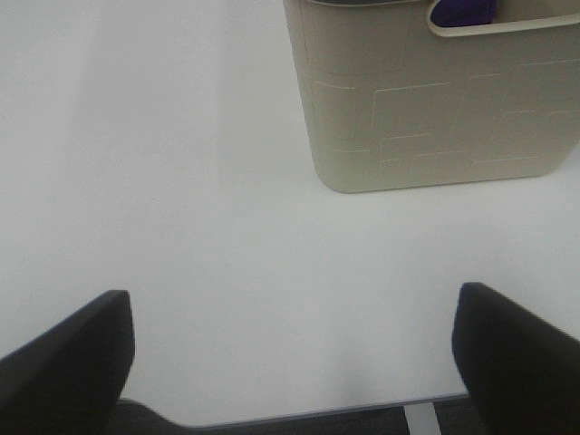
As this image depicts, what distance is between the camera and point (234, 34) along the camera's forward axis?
21.13 inches

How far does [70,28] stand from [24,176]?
0.741 feet

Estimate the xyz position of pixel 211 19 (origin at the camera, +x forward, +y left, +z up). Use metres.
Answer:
(0.557, 0.096, 0.223)

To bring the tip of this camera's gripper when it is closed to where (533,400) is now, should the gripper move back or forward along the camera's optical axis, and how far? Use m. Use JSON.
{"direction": "back", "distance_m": 0.033}

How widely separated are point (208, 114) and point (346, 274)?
22.5 cm

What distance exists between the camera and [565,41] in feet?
0.856

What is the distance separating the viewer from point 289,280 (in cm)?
36.2

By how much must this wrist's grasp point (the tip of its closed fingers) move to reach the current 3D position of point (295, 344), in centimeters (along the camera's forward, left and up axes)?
(21.3, -0.4, -7.4)

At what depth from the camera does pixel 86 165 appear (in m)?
0.449

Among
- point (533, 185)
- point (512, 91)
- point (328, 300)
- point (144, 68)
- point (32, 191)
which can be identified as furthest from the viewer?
point (144, 68)

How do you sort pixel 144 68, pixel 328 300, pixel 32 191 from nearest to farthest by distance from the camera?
1. pixel 328 300
2. pixel 32 191
3. pixel 144 68

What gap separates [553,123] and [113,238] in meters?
0.360

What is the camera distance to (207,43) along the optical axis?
0.532m

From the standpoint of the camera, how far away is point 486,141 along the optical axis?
1.118 ft

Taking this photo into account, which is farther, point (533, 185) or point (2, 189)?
point (2, 189)

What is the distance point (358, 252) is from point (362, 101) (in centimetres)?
13.0

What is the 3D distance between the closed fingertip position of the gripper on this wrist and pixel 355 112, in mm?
213

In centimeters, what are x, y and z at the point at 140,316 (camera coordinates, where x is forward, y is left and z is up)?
(35.6, 11.7, -9.0)

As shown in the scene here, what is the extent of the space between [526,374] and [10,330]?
15.18 inches

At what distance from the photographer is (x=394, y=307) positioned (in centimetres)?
34.2

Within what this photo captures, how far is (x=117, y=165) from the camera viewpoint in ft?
1.460

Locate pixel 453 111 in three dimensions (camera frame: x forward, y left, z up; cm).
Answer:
(30.9, -11.1, 6.1)

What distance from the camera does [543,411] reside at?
0.084 meters

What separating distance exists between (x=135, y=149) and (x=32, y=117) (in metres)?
0.131

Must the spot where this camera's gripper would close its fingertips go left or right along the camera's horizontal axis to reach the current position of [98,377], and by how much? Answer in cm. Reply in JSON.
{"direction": "left", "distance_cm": 4.2}

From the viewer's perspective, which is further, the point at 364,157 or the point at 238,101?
the point at 238,101

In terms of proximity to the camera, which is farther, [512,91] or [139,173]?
[139,173]
